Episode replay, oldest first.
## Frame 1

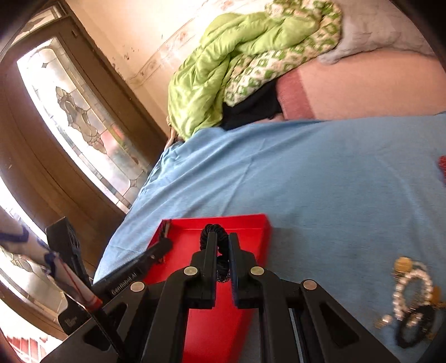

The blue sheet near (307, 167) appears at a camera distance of 31.0 centimeters.
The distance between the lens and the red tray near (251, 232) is 27.2 centimeters.
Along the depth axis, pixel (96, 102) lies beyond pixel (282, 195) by 44.5 centimeters.
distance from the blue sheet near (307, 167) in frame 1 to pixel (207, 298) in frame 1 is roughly 31.8 centimeters
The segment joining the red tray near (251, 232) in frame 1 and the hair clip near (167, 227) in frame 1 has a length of 19.1 centimeters.
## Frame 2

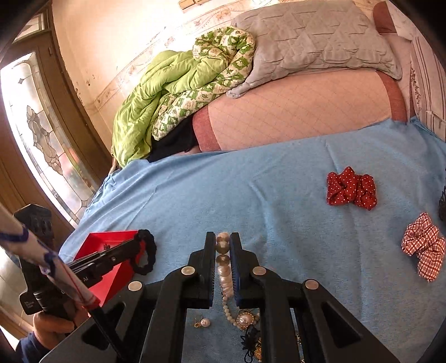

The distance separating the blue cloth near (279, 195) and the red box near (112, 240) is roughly 41.8 centimeters.
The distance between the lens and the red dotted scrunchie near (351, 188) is 19.7 centimeters.
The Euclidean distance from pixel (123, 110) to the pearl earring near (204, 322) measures 88.8 centimeters.
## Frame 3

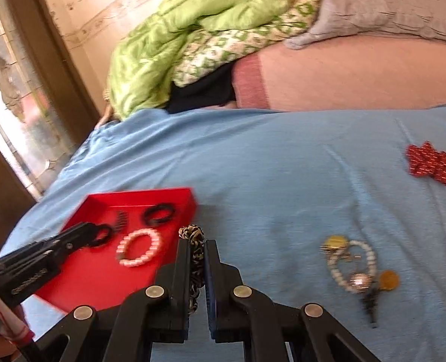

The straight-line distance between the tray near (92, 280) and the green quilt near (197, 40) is 71.3 centimeters.
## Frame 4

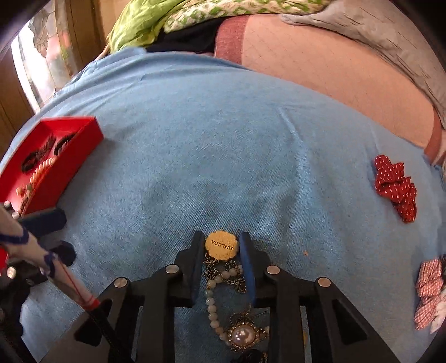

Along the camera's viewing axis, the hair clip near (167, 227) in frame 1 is 36.0 centimeters out.
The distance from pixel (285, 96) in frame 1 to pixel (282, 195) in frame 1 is 36.5 centimeters.
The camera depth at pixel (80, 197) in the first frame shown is 69.9 centimeters.
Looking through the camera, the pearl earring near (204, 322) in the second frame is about 16.6 centimeters away.
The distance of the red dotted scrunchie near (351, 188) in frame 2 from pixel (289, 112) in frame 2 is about 33.4 centimeters.
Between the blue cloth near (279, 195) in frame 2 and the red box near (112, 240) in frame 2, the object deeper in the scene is the red box.
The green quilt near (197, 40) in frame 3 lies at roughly 63.9 centimeters from the camera.
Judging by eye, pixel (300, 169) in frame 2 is 33.2 centimeters from the camera.
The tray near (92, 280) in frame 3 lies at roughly 27.2 centimeters from the camera.
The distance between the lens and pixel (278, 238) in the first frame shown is 24.1 centimeters.
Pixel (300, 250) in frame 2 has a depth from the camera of 20.3 centimeters.
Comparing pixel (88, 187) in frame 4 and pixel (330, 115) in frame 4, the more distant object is pixel (330, 115) in frame 4.
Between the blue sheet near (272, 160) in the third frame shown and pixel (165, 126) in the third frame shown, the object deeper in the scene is pixel (165, 126) in the third frame shown.
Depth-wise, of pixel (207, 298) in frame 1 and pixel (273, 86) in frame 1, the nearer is pixel (207, 298) in frame 1.
